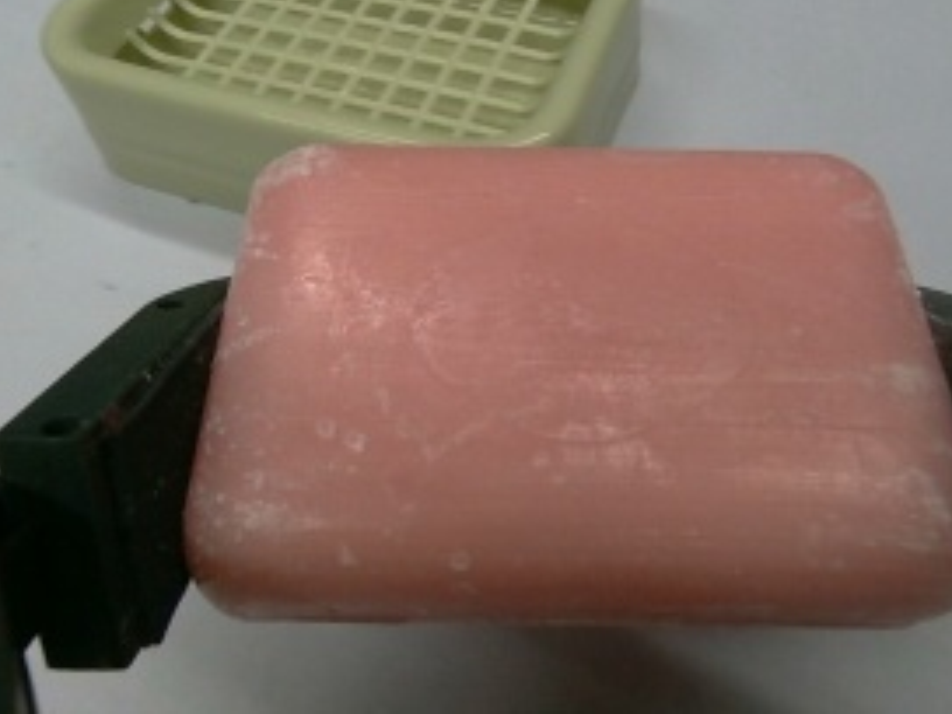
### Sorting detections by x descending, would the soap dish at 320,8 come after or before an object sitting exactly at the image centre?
after

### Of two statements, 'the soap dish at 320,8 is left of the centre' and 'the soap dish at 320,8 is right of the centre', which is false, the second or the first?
the second

